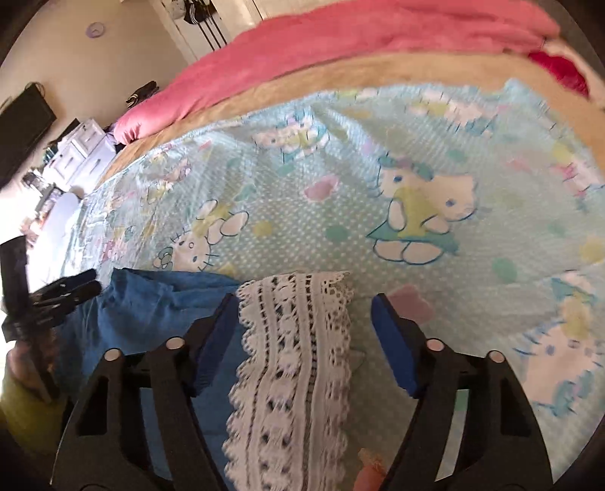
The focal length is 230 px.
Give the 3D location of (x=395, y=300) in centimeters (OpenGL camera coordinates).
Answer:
(5.8, -3.8, -13.4)

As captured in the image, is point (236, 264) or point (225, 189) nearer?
point (236, 264)

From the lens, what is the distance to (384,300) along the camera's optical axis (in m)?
0.10

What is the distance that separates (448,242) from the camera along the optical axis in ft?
0.46

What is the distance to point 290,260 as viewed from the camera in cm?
18.0

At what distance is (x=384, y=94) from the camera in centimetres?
26.7

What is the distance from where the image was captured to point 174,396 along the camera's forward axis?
47mm

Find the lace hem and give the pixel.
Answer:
(291, 359)

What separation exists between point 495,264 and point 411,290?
6.6cm

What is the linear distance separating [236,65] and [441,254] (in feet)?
2.14

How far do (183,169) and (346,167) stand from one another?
0.29 m

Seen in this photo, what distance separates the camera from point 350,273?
0.513ft

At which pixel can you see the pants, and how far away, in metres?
[151,302], 0.193 metres

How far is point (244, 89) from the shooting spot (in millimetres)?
506

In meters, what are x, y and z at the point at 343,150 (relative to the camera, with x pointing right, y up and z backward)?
(0.043, 0.095, -0.229)

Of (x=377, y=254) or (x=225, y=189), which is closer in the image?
(x=377, y=254)

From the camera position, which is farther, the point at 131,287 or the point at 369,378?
the point at 131,287

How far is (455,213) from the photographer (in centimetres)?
14.8

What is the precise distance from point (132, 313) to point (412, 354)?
0.26 m
